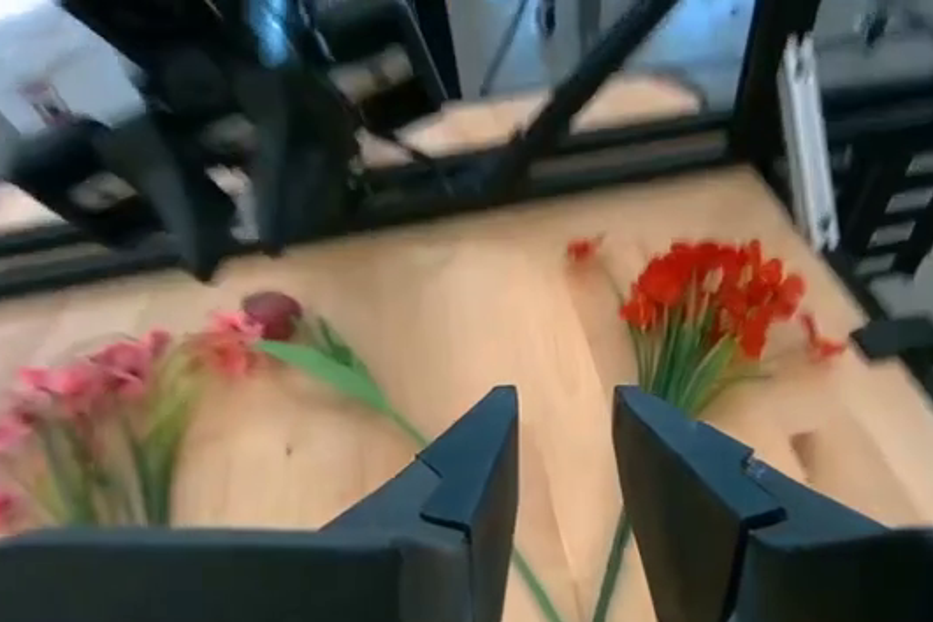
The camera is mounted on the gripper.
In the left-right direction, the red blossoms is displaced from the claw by 0.114 m right.
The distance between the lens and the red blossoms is 0.368 m.
